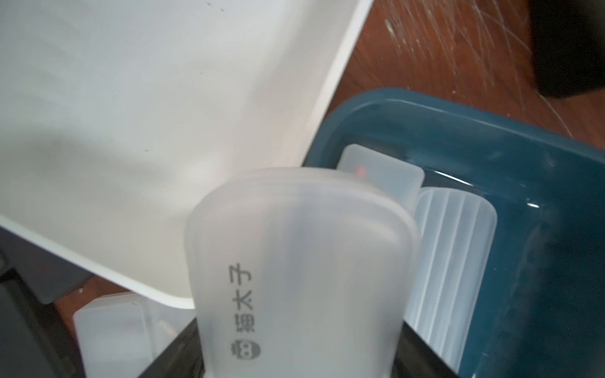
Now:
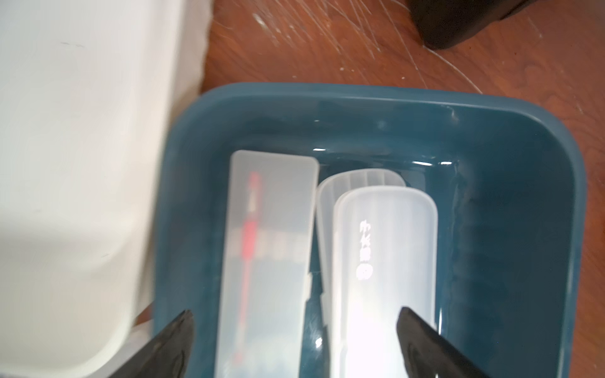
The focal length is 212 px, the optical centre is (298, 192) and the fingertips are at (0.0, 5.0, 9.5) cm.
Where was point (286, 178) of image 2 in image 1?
[390, 179]
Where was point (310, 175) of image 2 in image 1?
[414, 182]
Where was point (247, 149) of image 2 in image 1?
[361, 145]
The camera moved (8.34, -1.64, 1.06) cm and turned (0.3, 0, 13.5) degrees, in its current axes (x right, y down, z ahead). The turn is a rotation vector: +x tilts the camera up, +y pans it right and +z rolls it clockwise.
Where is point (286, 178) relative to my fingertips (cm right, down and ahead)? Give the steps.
In image 1: (390, 179)
Lens distortion: small
Corrected for the turn = (390, 179) rotated by (-0.3, 0, -13.5) degrees = (385, 159)
Disparity in x = 385 - 286 = 99 px
Pixels from centre = 385 - 298 = 87 px
Depth = (focal length · move right - pixels from centre · move ahead) / disparity = (212 · 8.34 - 87 · 1.06) / 99 = (1768.08 - 92.22) / 99 = 1675.86 / 99 = 16.9 cm
Right of the camera = (x - centre x) · depth / focal length = (286 - 298) · 16.9 / 212 = -1.0 cm
Down from the camera = (y - centre y) · depth / focal length = (178 - 192) · 16.9 / 212 = -1.1 cm
From the fingertips = (right, down, depth) - fingertips = (-1.0, -1.1, 16.9) - (0.0, 5.0, 9.5) = (-1.0, -6.1, 7.4) cm
Between the fingers? no
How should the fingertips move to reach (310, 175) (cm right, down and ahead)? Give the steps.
In image 1: (414, 182)
Lens distortion: small
Corrected for the turn = (414, 182) rotated by (-0.3, 0, -13.5) degrees = (409, 156)
Disparity in x = 409 - 310 = 99 px
Pixels from centre = 409 - 298 = 111 px
Depth = (focal length · move right - pixels from centre · move ahead) / disparity = (212 · 8.34 - 111 · 1.06) / 99 = (1768.08 - 117.66) / 99 = 1650.42 / 99 = 16.7 cm
Right of the camera = (x - centre x) · depth / focal length = (310 - 298) · 16.7 / 212 = 0.9 cm
Down from the camera = (y - centre y) · depth / focal length = (175 - 192) · 16.7 / 212 = -1.3 cm
From the fingertips = (right, down, depth) - fingertips = (0.9, -1.3, 16.7) - (0.0, 5.0, 9.5) = (0.9, -6.3, 7.2) cm
Between the fingers? no
